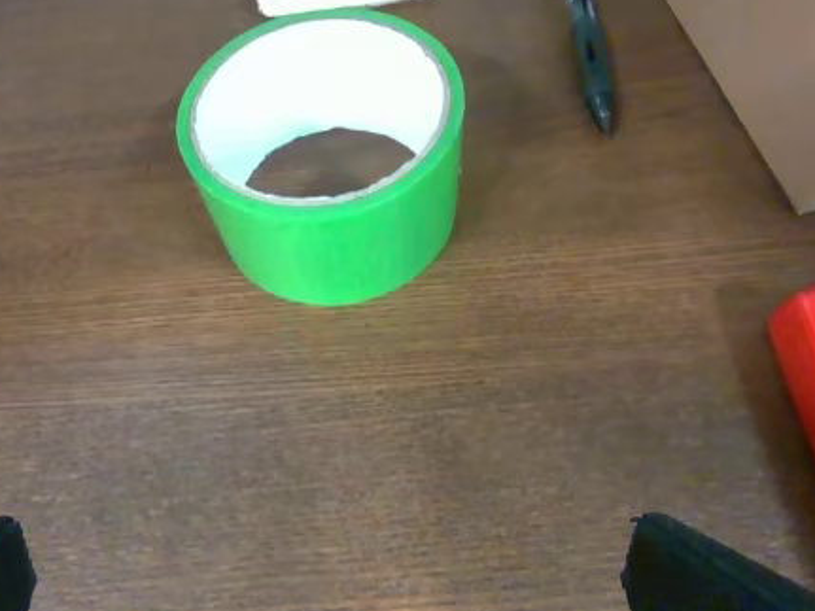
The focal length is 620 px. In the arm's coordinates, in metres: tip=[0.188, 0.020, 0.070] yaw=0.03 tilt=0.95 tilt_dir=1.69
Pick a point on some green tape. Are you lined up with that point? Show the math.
Green tape: pixel (320, 72)
Spot straight below the gripper: (370, 593)
Error right in the picture ≈ -0.013 m
Error up in the picture ≈ 0.172 m
Picture right, in the arm's axes = (cos(yaw), sin(yaw)) = (cos(0.03), sin(0.03)) = (1.000, 0.030)
Picture up, in the arm's axes = (-sin(yaw), cos(yaw)) = (-0.030, 1.000)
Move = error right × picture right + error up × picture up = -0.013 × (1.000, 0.030) + 0.172 × (-0.030, 1.000) = (-0.018, 0.172) m
Goal = tip + move = (0.188, 0.020) + (-0.018, 0.172) = (0.170, 0.192) m
Distance to move = √((-0.018)² + 0.172²) = 0.173 m
Lined up (within 0.02 m)? 0.173 ≥ 0.02, so no
